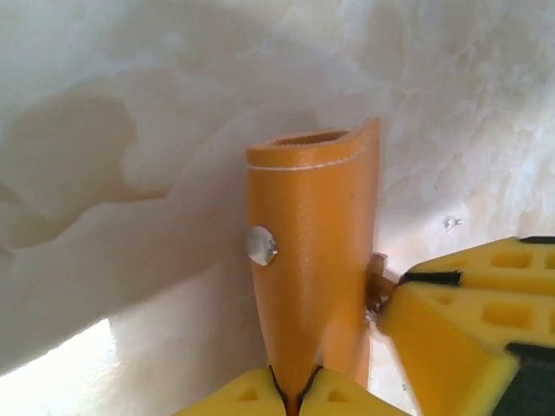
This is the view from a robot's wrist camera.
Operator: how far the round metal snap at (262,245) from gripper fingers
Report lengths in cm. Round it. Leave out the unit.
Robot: 4
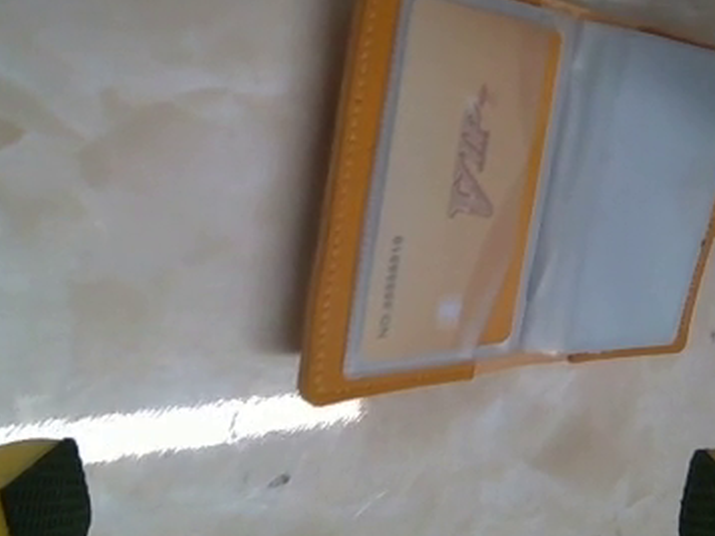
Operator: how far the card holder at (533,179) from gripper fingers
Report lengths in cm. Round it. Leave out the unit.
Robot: 13
